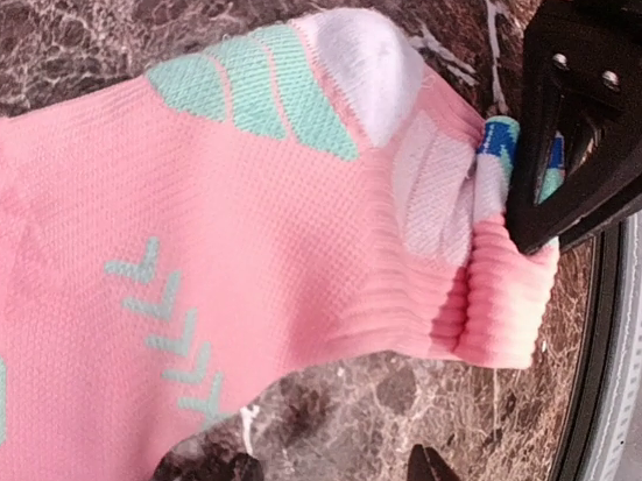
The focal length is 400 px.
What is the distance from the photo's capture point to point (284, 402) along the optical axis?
0.343ft

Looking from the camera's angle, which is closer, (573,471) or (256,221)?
(256,221)

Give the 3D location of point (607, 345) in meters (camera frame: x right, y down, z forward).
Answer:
(0.180, 0.064, 0.201)

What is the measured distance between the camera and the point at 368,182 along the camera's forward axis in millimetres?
98

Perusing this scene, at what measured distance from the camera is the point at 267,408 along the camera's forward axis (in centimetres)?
10.2

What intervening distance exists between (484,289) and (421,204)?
33mm

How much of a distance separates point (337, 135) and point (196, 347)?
0.194ft

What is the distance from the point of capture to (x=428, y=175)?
118 mm

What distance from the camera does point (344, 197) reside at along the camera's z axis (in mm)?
95

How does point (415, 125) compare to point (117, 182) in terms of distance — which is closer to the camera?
point (117, 182)

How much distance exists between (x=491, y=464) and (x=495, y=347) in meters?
0.08

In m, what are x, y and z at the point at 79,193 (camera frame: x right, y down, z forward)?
(-0.049, -0.010, 0.071)

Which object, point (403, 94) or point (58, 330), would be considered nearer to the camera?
point (58, 330)

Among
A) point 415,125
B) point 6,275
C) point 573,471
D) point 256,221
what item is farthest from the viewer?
point 573,471

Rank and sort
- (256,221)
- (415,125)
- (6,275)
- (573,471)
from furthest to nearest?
(573,471) > (415,125) > (256,221) > (6,275)

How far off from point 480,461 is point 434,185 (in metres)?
0.12

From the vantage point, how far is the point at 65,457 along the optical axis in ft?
0.21

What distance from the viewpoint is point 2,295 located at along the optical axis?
62mm

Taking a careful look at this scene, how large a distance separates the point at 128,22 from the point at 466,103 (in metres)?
0.12

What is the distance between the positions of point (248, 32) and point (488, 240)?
0.312 ft

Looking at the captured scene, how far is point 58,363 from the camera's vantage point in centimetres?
6.6

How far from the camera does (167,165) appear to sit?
7.9 centimetres

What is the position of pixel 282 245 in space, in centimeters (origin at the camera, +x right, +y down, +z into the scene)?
(-0.9, 0.1, 9.2)
